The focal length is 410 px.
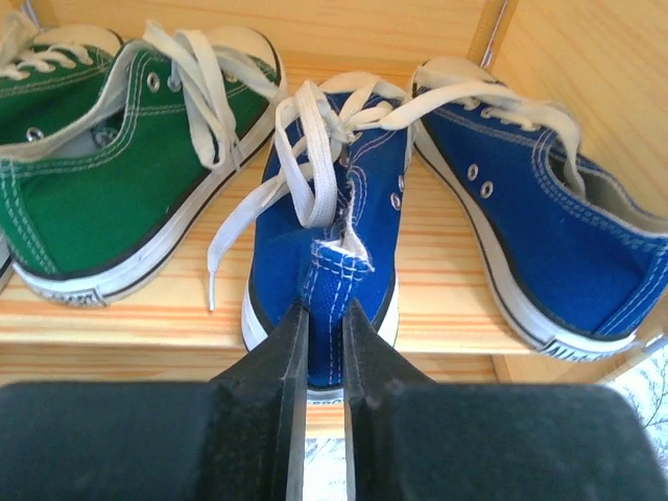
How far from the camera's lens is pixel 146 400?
1.30 inches

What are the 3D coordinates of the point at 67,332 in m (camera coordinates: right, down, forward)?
(-0.119, 0.034, 0.177)

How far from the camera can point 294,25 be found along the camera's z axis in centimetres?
34.6

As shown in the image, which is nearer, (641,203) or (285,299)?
(285,299)

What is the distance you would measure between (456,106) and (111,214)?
20.2 centimetres

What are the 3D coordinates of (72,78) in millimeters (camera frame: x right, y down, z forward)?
(-151, -102, 229)

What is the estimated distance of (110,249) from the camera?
6.84 inches

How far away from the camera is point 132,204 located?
0.179m

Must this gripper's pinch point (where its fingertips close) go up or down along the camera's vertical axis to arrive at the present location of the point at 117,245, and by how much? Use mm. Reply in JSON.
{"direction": "up", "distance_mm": 23}

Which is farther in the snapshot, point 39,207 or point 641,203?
point 641,203

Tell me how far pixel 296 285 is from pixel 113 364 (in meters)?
0.238

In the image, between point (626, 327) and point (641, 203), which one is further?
point (641, 203)

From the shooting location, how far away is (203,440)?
3.5 centimetres

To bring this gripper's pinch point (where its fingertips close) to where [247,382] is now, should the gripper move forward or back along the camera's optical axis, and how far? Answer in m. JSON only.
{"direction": "back", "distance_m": 0.074}

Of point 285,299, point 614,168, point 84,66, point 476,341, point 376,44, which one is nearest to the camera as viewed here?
point 285,299

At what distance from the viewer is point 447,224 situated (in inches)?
9.74

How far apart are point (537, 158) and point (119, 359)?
0.314 metres

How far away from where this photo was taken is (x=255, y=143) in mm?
264

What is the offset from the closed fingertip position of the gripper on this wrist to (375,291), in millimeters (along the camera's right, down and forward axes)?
(18, -5, 3)

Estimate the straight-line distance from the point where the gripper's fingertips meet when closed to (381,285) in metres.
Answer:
0.024

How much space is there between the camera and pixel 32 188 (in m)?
0.144

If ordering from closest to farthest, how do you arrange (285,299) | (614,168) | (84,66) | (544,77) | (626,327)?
(285,299)
(626,327)
(614,168)
(84,66)
(544,77)

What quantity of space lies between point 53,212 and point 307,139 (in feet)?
0.331

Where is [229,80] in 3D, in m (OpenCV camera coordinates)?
(-0.069, -0.113, 0.260)

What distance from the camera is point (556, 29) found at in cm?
27.7

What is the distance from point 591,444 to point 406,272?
0.192 metres

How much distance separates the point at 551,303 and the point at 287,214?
0.404 feet
